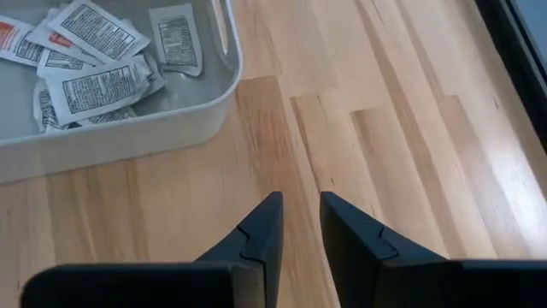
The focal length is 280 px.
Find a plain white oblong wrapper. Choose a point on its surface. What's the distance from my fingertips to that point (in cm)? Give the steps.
Where the fingertips would meet: at (305, 202), depth ≈ 10.9 cm
Plain white oblong wrapper: at (73, 90), depth ≈ 17.9 cm
Forward = object depth - fingertip depth = 17.9 - 10.9 = 7.0 cm
Right of the fingertips ≈ -14.6 cm
Down from the fingertips ≈ -6.1 cm
Straight-line distance = √(forward² + right² + down²) = √(7.0² + (-14.6)² + (-6.1)²) = 17.3 cm
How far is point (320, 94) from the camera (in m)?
0.23
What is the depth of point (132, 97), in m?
0.18
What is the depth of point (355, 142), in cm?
22.9
